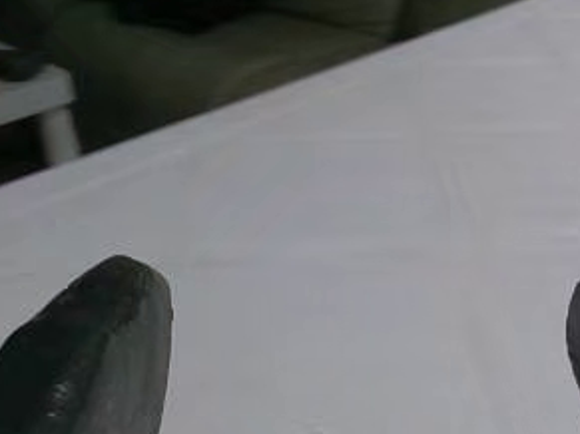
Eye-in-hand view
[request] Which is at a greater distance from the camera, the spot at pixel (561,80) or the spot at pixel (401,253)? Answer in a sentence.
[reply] My answer is the spot at pixel (561,80).
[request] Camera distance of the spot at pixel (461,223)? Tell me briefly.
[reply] Close to 33.5 cm.
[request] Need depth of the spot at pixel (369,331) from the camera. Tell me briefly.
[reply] Somewhere near 26.7 cm.
